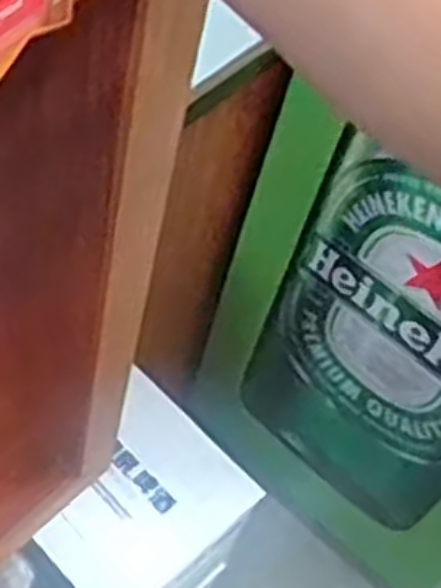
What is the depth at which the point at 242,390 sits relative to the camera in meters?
1.642

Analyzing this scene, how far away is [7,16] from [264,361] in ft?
4.319

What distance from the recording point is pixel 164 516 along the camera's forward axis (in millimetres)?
1054

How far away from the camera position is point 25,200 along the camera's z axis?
1.825 ft

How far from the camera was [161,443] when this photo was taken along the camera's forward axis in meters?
1.077

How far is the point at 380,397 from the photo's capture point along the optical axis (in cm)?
140.0

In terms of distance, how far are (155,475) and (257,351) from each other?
0.531m

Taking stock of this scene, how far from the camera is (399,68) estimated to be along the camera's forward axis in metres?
0.276

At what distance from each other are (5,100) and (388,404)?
990 millimetres

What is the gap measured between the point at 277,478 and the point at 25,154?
1285 mm

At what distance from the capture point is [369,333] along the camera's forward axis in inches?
52.20

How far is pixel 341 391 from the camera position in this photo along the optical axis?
145.6 centimetres

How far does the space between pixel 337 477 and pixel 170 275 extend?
0.443 m

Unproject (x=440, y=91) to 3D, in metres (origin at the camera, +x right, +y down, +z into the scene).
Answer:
(0.061, -0.057, 0.278)

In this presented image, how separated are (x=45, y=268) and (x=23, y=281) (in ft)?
0.066

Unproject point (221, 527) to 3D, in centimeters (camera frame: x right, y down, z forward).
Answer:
(0.0, 26.9, 107.7)

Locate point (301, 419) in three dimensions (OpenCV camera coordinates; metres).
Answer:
(0.130, 0.209, 1.579)

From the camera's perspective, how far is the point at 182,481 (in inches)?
42.04
